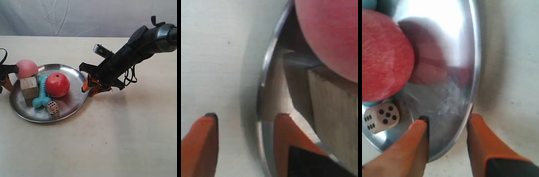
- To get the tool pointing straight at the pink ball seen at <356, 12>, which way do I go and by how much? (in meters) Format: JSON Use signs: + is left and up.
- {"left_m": -0.037, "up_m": 0.059}
